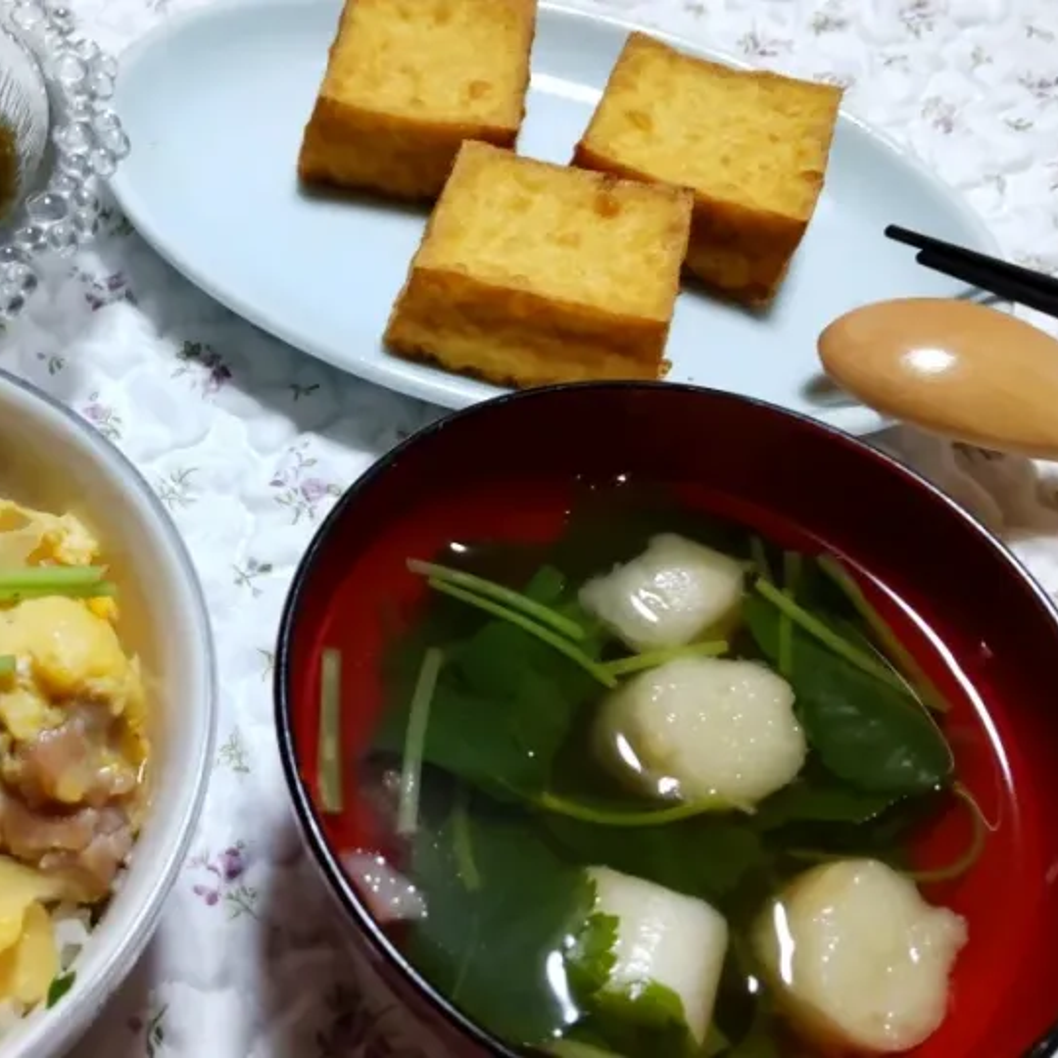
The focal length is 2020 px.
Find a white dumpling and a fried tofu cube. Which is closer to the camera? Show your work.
White dumpling: at (704, 731), depth ~ 29.8 cm
Fried tofu cube: at (543, 273), depth ~ 37.4 cm
Comparison: 29.8 < 37.4
Closer to the camera: white dumpling
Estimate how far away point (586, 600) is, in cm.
31.5
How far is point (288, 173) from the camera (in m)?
0.415
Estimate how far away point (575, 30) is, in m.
0.442
